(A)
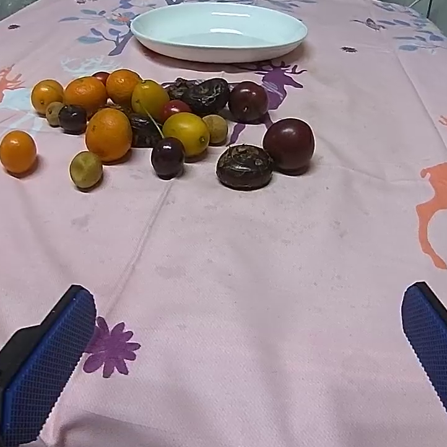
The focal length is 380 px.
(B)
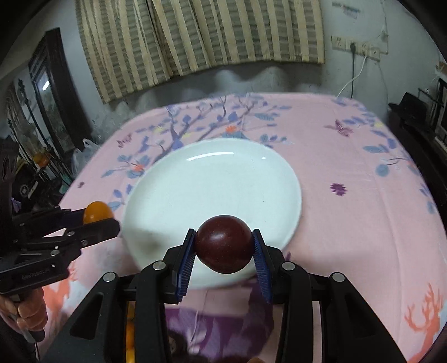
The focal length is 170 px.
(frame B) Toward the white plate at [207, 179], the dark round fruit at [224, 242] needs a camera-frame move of 3 cm left, 5 cm up and 19 cm forward.
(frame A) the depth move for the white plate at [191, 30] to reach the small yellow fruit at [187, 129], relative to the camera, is closer
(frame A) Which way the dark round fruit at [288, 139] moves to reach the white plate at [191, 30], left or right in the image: left.
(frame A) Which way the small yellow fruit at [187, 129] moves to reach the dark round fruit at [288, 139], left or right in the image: right.
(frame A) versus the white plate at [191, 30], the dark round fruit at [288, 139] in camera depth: closer
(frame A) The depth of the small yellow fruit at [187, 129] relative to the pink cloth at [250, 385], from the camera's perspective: farther.
